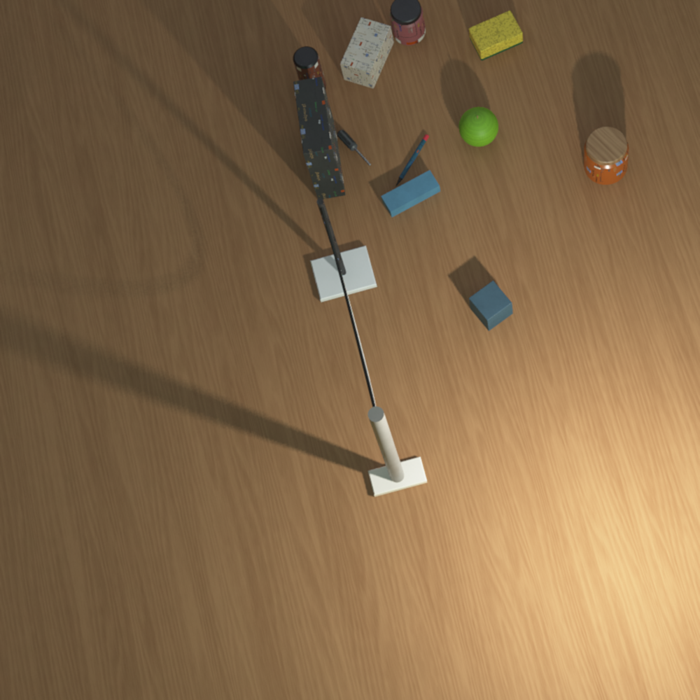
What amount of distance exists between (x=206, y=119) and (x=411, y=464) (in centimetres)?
89.5

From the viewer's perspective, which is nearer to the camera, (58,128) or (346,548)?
(346,548)

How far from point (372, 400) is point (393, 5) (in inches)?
39.78

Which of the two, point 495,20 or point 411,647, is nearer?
point 411,647

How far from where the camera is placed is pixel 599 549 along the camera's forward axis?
327.7 cm

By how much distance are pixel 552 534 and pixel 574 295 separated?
1.616 feet

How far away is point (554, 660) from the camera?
126.61 inches

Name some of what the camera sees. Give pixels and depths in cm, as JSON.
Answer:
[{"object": "pen", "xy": [412, 158], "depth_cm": 359.3}, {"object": "sponge", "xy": [495, 35], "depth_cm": 363.3}]

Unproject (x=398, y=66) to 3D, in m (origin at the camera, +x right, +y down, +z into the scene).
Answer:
(0.104, -0.604, 3.682)

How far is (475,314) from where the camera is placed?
11.360ft

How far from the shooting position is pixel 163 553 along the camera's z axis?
337.7 centimetres

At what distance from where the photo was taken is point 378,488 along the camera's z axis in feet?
11.00

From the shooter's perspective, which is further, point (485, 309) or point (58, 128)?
point (58, 128)

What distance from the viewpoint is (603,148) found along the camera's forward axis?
11.315 feet

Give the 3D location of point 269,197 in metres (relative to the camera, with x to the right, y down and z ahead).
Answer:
(-0.167, -0.318, 3.612)

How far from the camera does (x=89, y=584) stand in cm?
337.3

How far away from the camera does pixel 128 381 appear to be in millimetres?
3510

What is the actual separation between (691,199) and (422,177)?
54.8 cm
